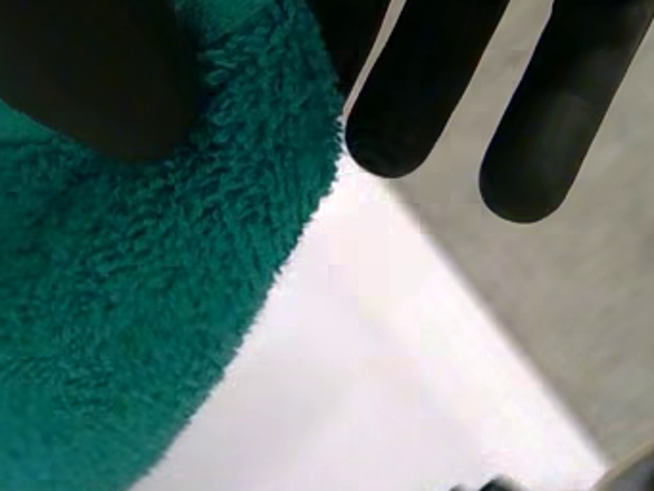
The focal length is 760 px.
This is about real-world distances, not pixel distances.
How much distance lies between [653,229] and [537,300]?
11.7 centimetres

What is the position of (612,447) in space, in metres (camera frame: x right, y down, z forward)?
(0.251, 0.178, 0.688)

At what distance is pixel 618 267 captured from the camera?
2.147ft

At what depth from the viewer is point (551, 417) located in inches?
26.47

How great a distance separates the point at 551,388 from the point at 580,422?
0.124 feet

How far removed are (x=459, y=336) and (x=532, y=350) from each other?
0.330 feet

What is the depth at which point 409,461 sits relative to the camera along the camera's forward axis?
1.595 feet

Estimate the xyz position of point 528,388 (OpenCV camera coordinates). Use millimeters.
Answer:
(175, 124, 677)

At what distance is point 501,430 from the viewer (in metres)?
0.59

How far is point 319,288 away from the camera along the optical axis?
1.755 ft

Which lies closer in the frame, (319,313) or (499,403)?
(319,313)

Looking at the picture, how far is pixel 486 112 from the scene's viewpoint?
0.68 metres

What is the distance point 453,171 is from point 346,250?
0.17 metres

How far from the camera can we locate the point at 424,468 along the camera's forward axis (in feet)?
1.62

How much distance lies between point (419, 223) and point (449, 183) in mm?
50

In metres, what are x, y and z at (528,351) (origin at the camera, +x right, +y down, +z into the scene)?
(0.184, 0.097, 0.708)

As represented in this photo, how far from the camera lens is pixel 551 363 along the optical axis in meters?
0.70

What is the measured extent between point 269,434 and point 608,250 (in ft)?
1.23

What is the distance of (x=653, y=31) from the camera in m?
0.60
